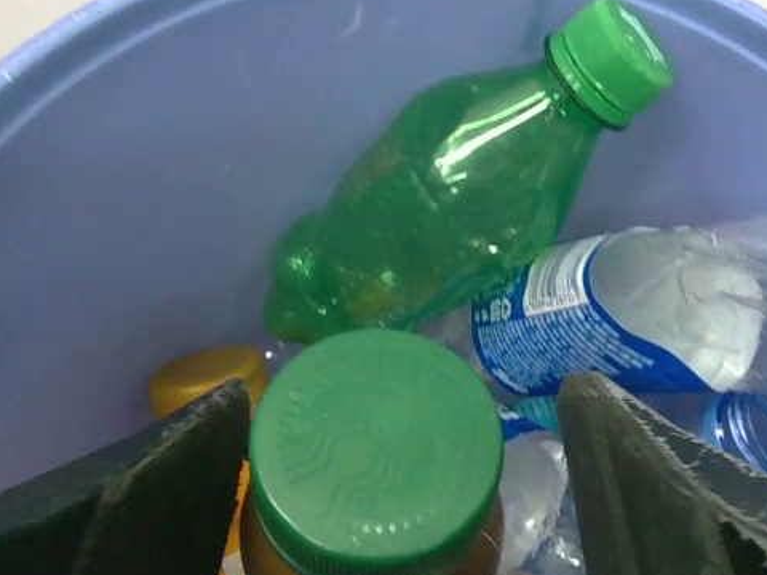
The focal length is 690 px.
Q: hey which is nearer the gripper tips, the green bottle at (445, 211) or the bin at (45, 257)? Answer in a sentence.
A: The jaws are nearer to one of the green bottle at (445, 211) and the bin, namely the green bottle.
